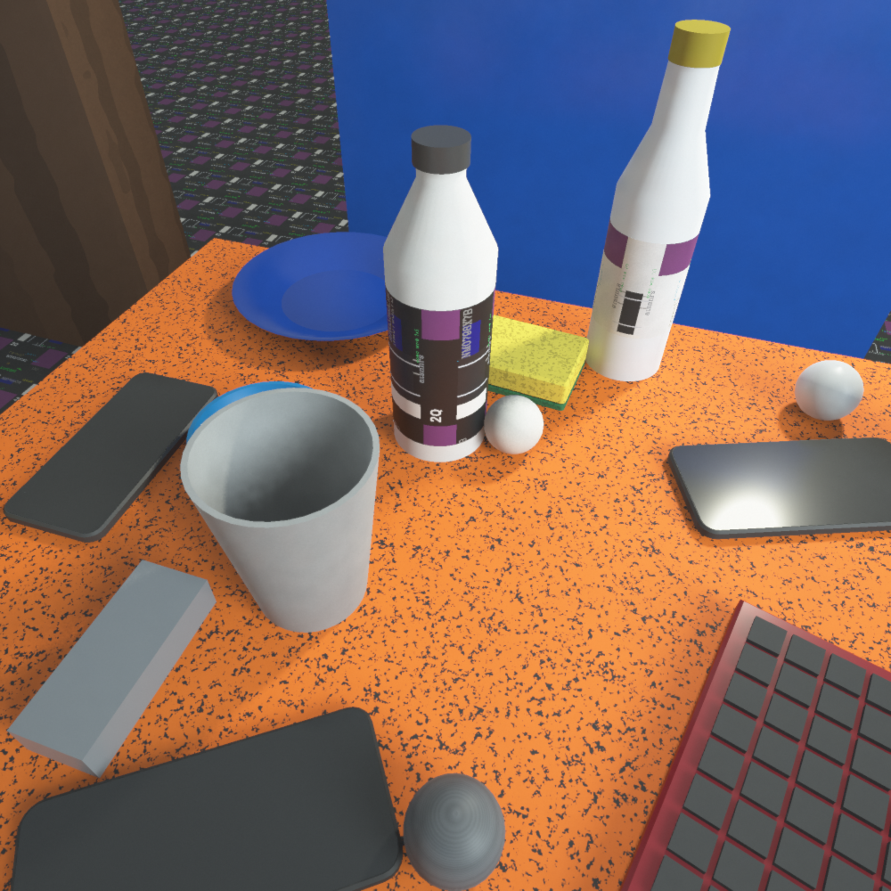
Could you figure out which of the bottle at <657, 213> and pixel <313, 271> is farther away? pixel <313, 271>
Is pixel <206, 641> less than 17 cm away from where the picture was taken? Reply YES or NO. NO
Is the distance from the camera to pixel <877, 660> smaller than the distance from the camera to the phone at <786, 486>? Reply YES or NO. YES
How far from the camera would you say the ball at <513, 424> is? about 43.0 cm
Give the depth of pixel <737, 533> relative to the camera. about 40.3 cm
